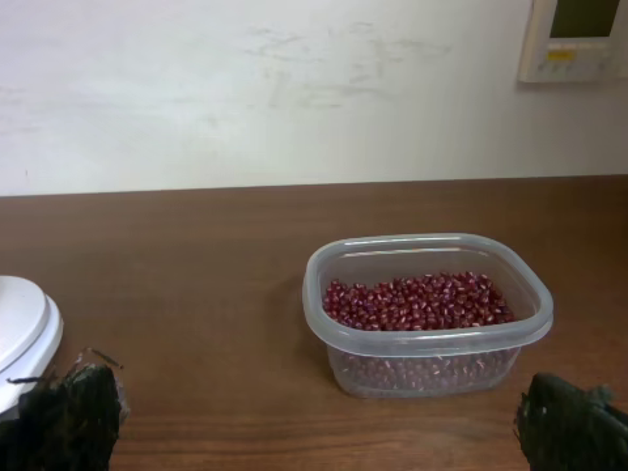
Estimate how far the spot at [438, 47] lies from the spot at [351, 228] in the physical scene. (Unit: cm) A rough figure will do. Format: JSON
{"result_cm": 26}
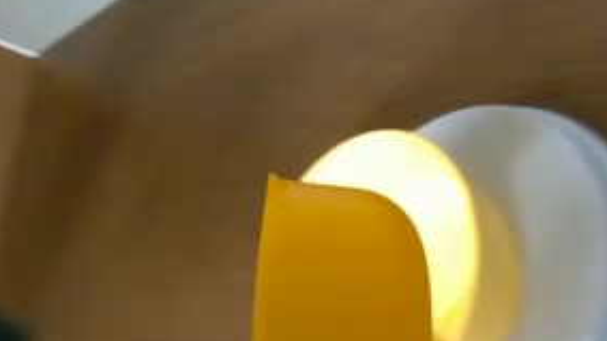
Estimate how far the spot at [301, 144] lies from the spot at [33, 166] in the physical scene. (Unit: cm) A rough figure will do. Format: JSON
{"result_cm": 54}
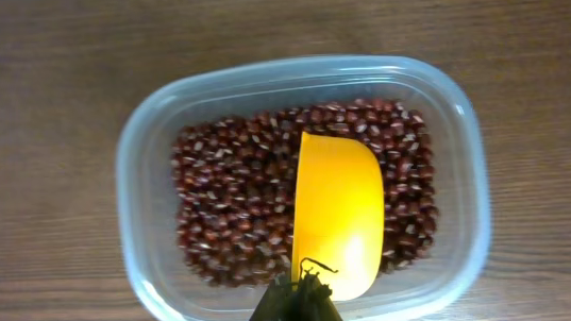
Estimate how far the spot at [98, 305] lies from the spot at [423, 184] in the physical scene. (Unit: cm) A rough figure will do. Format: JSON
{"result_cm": 21}
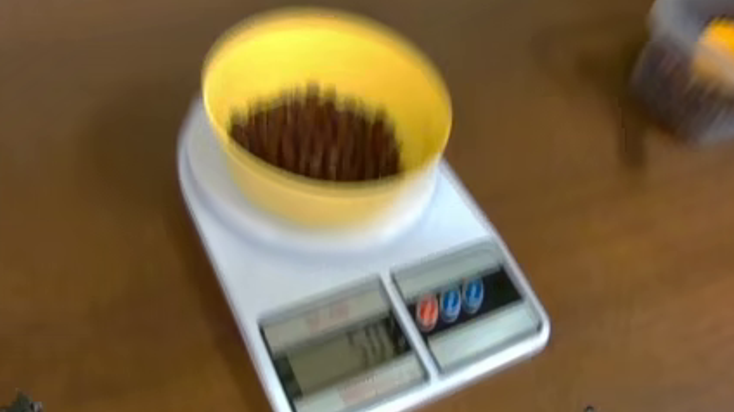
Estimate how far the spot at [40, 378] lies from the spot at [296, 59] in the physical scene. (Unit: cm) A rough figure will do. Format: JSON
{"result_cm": 21}
